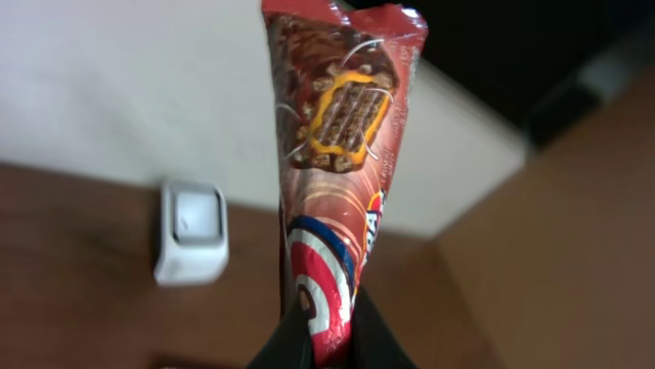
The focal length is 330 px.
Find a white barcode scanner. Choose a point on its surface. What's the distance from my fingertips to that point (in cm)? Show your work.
Where the fingertips would meet: pixel (325, 302), depth ≈ 9.5 cm
White barcode scanner: pixel (194, 252), depth ≈ 43.1 cm
Ahead = object depth − fingertip depth = 43.1 − 9.5 = 33.6 cm
Right of the fingertips ≈ -17.4 cm
Down from the fingertips ≈ 5.4 cm
Distance = √(ahead² + right² + down²) = √(33.6² + (-17.4)² + 5.4²) = 38.2 cm
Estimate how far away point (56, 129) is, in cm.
41.6
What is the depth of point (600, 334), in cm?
67.8
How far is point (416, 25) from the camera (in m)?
0.092
